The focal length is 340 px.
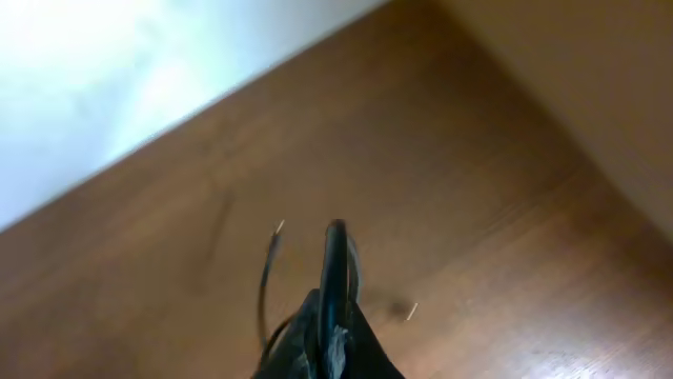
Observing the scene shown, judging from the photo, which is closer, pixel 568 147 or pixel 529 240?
pixel 529 240

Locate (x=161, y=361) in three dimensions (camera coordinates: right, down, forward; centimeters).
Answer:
(-23.8, 24.0, 46.9)

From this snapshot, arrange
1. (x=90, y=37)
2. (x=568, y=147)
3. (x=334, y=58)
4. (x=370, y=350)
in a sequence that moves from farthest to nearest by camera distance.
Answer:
(x=334, y=58), (x=568, y=147), (x=90, y=37), (x=370, y=350)

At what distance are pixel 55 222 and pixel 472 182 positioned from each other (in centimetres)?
65.9

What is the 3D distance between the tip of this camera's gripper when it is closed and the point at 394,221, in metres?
0.40

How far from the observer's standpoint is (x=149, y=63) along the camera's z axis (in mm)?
447

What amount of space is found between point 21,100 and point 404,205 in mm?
495

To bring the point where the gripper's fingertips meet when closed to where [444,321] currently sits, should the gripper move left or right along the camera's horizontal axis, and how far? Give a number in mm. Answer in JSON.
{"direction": "right", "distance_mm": 144}

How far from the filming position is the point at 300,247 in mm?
492

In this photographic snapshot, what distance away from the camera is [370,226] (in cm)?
48.9

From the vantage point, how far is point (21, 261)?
53.7cm

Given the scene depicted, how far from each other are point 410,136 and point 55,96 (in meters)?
0.47

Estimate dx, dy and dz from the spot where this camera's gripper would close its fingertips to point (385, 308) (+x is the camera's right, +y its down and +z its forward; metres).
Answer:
(0.069, 0.126, 0.360)

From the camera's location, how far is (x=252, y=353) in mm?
458

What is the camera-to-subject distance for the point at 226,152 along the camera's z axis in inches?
21.65

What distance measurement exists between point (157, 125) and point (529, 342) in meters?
0.62

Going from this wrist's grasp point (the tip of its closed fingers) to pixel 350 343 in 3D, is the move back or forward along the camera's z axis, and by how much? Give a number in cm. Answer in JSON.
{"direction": "back", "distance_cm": 3.0}

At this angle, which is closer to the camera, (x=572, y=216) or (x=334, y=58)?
(x=572, y=216)

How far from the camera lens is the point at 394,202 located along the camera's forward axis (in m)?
0.49

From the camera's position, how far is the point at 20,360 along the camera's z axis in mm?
492

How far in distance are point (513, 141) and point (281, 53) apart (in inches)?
15.30

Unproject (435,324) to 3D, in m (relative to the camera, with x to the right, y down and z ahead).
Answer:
(0.133, 0.177, 0.442)

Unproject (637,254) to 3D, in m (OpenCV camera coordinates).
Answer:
(0.394, 0.086, 0.438)

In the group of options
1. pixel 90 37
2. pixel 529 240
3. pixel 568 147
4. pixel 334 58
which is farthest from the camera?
pixel 334 58

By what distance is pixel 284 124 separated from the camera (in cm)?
55.2

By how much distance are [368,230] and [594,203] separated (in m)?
0.31
